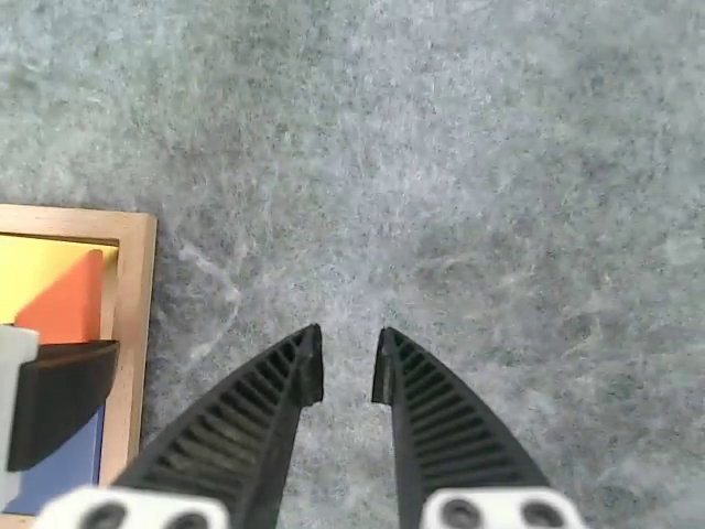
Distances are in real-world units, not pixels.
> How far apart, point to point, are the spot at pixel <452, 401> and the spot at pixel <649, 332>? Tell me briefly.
It comes to 12.4 centimetres.
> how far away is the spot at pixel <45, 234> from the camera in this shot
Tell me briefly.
I'd say 18.8 centimetres.
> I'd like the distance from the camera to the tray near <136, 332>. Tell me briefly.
It's roughly 18.5 centimetres from the lens.
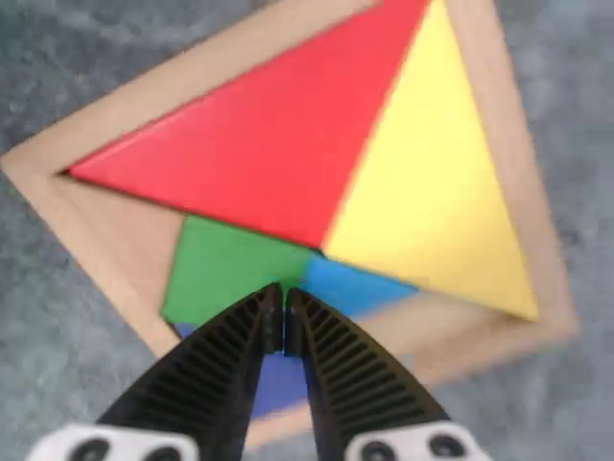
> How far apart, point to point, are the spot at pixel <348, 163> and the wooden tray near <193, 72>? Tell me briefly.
It comes to 4.9 centimetres.
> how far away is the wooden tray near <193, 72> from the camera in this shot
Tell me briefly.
I'd say 11.5 centimetres.
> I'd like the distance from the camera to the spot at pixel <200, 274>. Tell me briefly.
It's roughly 13.5 centimetres from the lens.
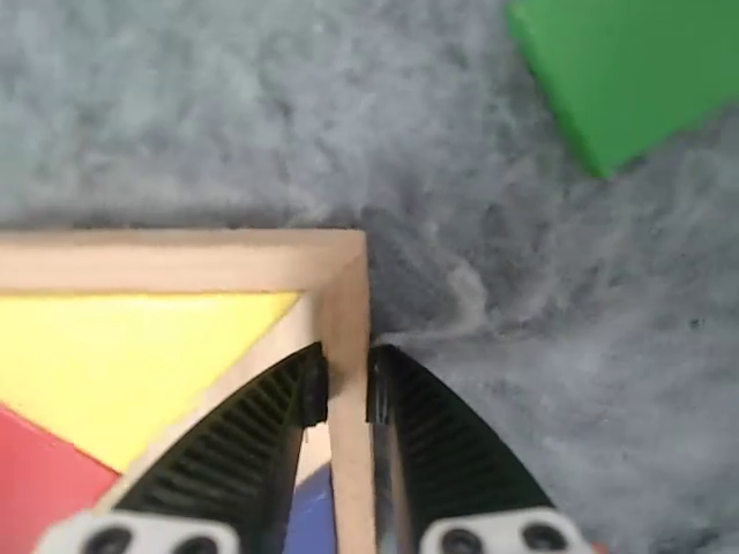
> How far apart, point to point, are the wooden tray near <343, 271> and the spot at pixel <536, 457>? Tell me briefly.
It comes to 7.7 centimetres.
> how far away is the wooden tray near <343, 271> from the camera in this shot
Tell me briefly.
I'd say 11.0 centimetres.
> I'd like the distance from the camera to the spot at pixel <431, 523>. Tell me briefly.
It's roughly 7.6 centimetres from the lens.
